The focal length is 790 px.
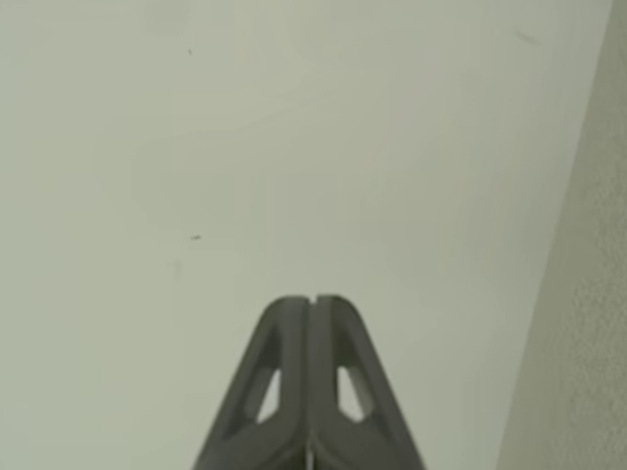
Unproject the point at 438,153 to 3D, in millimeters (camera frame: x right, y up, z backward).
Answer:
(93, 61, -598)

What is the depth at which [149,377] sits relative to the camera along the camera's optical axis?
70.2 centimetres

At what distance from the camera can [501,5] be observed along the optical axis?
1.808 feet

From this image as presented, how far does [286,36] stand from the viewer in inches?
22.54

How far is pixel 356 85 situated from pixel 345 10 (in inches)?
2.08

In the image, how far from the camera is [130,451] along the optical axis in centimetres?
73.5

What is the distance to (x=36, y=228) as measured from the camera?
64.7 cm

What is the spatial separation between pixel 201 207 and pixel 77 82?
12.9 cm

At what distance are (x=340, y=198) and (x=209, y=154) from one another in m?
0.11

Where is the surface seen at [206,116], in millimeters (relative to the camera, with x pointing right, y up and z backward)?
(-82, 88, -601)

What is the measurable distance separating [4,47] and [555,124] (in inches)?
16.00

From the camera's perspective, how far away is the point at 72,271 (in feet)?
2.17

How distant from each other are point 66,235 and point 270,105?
20.2 cm

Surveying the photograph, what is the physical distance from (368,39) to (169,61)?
0.476ft

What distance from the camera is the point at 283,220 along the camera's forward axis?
2.069 ft

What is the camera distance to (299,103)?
0.59 meters

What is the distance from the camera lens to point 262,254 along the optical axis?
0.64 m

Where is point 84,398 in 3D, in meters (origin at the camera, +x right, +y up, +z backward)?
(-0.211, -0.150, -0.713)
